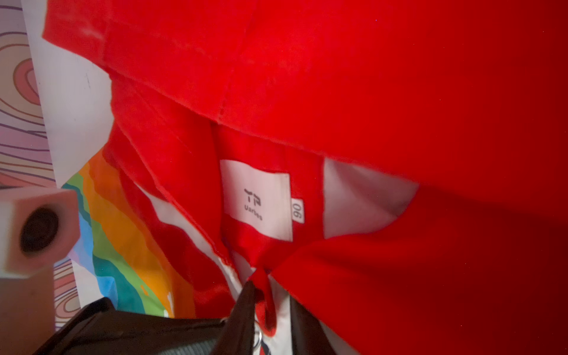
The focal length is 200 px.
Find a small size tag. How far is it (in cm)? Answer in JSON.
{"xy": [298, 217], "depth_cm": 9.1}
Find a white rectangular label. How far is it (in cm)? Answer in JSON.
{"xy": [257, 200], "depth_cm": 10.2}
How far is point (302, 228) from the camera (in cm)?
9.0
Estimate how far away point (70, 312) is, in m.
0.503
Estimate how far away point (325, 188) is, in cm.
7.9
